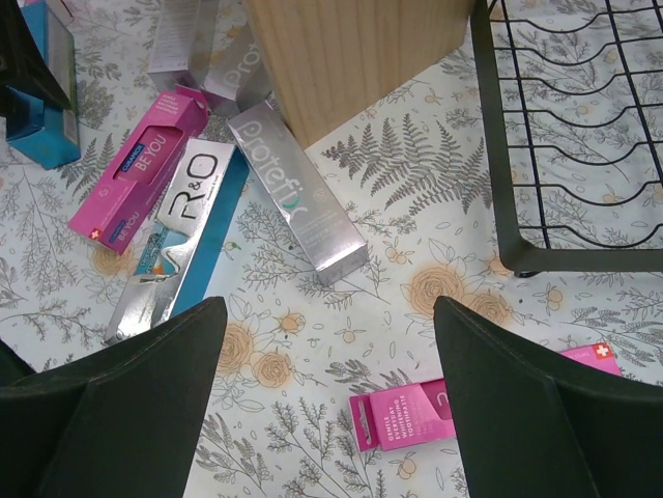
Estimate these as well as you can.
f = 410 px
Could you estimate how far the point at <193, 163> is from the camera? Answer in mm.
346 mm

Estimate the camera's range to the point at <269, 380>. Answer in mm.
313 mm

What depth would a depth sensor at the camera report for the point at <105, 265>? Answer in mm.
368 mm

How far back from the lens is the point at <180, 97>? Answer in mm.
384 mm

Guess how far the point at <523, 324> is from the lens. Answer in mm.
303 mm

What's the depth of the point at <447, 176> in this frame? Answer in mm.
354 mm

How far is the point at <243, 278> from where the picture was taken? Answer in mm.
346 mm

